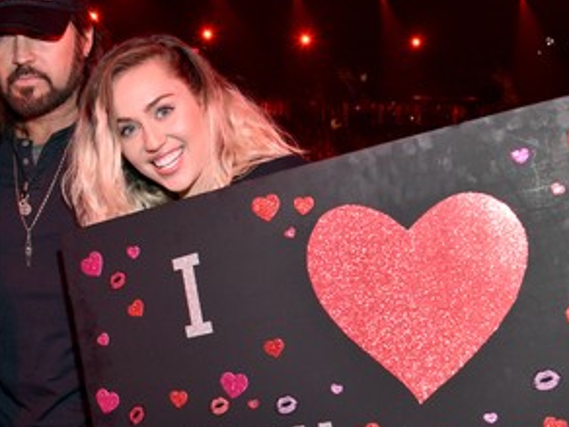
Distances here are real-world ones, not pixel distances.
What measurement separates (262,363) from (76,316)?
391 mm

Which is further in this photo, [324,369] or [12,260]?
[12,260]

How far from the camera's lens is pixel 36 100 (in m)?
2.23

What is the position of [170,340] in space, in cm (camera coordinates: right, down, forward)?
(-21, 23, 154)

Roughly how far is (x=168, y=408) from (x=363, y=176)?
541 mm

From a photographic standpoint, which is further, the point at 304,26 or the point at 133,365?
the point at 304,26

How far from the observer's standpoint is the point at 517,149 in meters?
1.37

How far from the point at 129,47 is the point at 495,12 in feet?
70.4

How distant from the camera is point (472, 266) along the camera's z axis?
4.60ft

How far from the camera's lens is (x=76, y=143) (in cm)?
206

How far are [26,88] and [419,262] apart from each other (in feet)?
4.16

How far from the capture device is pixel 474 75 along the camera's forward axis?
22.0m

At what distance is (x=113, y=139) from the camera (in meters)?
2.01

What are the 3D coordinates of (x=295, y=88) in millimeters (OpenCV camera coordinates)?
(215, -2802, 19898)

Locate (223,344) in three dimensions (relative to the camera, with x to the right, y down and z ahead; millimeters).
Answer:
(-108, 231, 1512)

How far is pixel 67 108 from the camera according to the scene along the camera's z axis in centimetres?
229

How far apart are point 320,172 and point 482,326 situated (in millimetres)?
361

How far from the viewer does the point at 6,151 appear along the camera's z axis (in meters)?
2.23

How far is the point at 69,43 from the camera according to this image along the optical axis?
7.62ft

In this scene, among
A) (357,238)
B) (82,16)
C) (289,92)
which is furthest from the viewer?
(289,92)

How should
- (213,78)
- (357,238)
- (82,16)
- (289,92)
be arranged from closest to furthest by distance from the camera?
1. (357,238)
2. (213,78)
3. (82,16)
4. (289,92)

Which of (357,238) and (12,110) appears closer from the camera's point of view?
(357,238)

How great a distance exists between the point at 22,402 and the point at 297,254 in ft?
3.02
